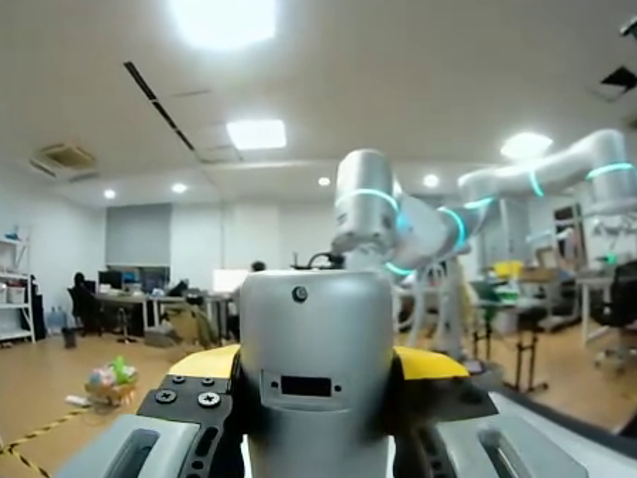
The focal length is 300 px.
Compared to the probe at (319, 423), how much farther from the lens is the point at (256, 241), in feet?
Around 16.0 ft.
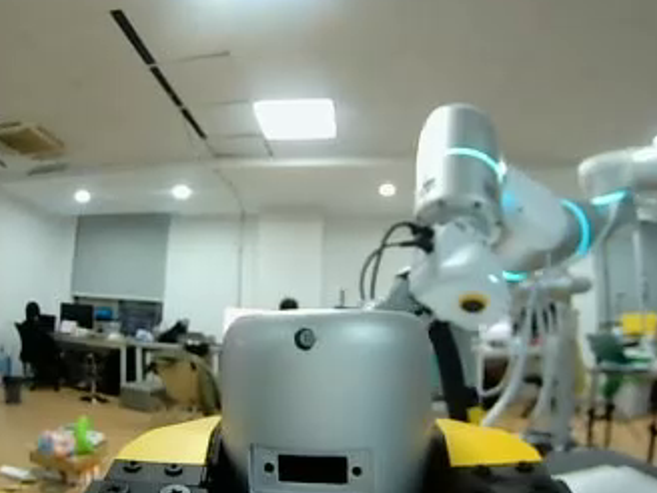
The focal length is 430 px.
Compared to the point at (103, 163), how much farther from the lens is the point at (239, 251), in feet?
Around 3.7 ft.
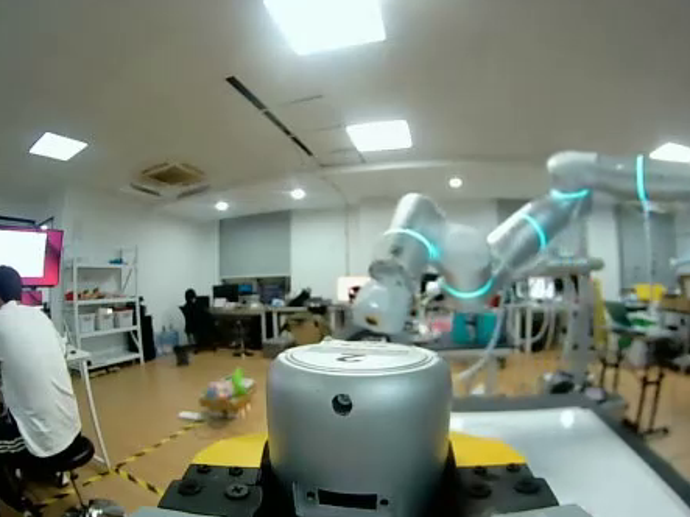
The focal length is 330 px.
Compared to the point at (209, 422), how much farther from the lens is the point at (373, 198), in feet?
Around 10.1 ft.
